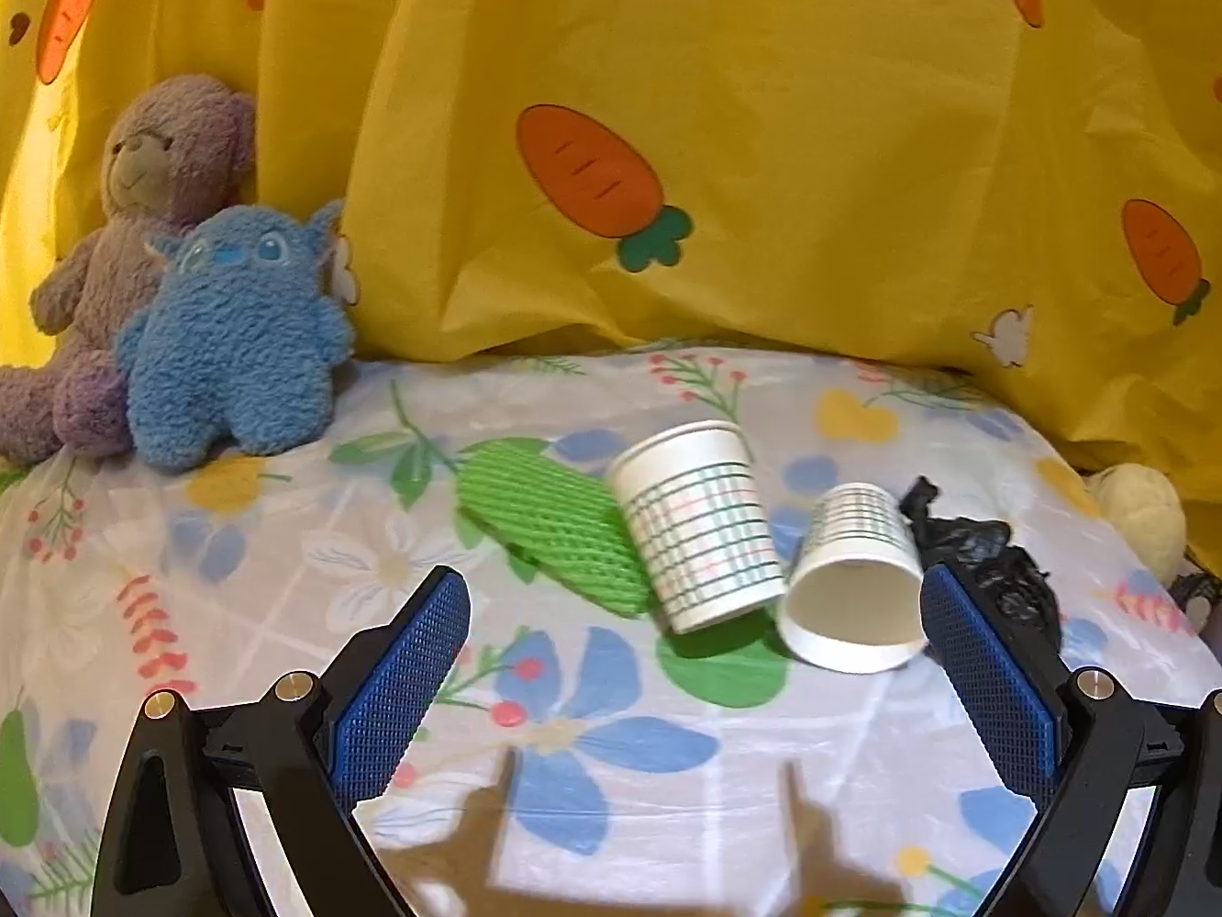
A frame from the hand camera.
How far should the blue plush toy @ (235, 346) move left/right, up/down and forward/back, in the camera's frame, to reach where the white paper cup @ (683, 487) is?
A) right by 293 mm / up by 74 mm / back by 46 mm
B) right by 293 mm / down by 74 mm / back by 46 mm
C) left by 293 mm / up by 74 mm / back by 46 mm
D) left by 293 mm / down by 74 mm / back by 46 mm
B)
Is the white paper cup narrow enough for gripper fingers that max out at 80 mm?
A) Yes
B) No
A)
